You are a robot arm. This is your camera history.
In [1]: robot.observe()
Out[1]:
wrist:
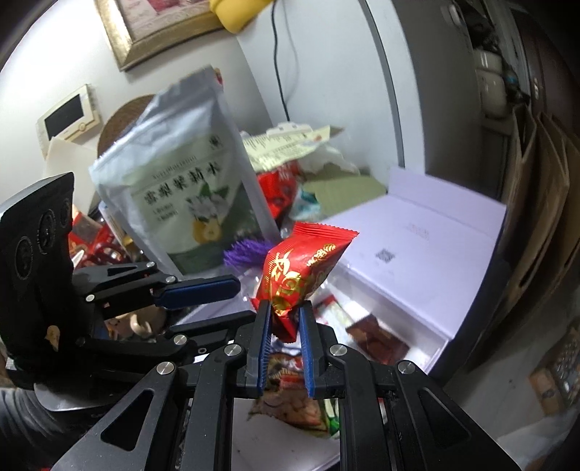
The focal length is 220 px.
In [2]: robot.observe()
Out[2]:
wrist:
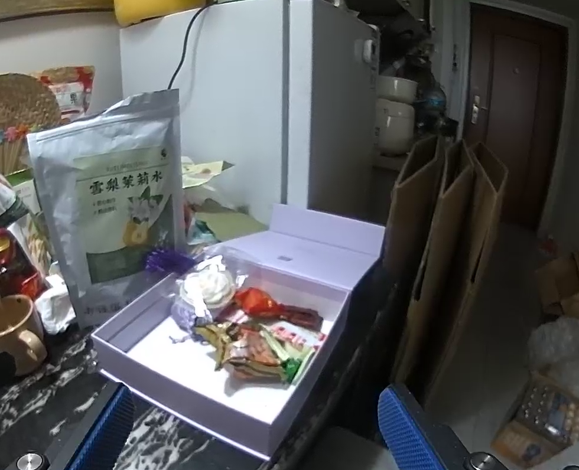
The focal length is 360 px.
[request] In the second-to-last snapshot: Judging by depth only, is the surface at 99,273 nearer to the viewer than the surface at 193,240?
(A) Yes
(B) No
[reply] (A)
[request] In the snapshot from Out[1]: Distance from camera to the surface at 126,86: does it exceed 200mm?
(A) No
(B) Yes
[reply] (B)
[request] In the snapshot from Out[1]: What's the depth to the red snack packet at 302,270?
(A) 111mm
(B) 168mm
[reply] (A)
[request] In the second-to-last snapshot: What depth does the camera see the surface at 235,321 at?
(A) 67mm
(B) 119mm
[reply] (B)
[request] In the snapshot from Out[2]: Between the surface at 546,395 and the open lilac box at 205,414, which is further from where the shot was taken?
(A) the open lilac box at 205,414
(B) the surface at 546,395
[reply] (B)
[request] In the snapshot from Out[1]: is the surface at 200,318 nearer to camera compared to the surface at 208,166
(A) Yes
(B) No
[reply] (B)
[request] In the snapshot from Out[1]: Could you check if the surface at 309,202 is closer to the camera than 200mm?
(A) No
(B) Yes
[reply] (A)
